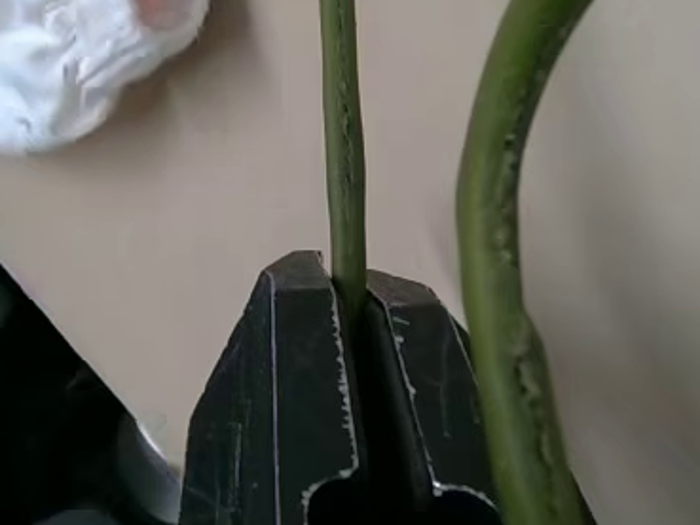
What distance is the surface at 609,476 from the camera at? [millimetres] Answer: 134 mm
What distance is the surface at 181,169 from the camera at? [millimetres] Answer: 179 mm
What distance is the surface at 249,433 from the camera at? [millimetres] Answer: 62 mm
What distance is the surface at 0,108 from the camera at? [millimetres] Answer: 184 mm
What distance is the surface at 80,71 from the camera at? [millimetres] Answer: 164 mm
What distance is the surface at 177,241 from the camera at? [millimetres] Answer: 183 mm
